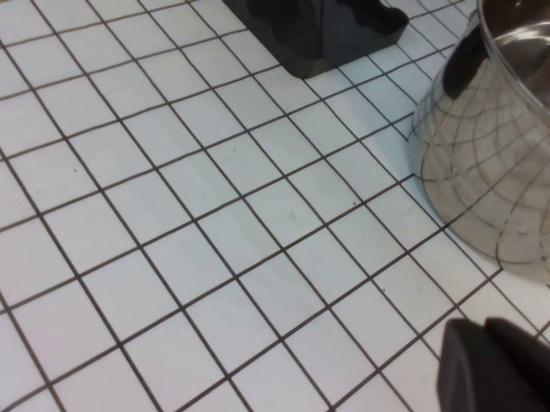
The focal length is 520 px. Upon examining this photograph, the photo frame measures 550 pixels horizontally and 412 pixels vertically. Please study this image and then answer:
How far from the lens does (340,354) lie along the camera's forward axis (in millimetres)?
323

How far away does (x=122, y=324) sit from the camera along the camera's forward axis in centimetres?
30.2

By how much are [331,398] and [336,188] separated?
155mm

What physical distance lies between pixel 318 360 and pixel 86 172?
0.20m

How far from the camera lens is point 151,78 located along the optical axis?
408mm

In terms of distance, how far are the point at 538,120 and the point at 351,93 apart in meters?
0.19

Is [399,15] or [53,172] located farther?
[399,15]

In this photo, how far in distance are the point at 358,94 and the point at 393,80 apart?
4.4cm

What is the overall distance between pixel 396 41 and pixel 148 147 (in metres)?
0.28

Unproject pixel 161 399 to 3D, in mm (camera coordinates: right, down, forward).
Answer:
(-61, 100, 286)

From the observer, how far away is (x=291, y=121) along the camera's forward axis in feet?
1.38

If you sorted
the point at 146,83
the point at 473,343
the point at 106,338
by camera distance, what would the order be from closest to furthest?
the point at 473,343
the point at 106,338
the point at 146,83

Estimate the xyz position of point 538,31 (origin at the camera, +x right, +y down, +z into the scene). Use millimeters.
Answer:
(207, -145, 410)

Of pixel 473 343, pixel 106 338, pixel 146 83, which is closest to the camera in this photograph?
pixel 473 343

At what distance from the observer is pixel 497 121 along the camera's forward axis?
31.9cm

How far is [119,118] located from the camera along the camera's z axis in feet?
1.25

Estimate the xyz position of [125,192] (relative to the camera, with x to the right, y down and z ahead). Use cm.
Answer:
(-9.8, -1.6, 34.9)

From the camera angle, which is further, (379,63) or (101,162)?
(379,63)

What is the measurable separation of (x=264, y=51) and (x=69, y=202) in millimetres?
218

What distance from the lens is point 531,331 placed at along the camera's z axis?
36.4cm

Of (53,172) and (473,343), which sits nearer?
(473,343)

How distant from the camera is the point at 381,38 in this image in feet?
1.59

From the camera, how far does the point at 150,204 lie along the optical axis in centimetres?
34.8
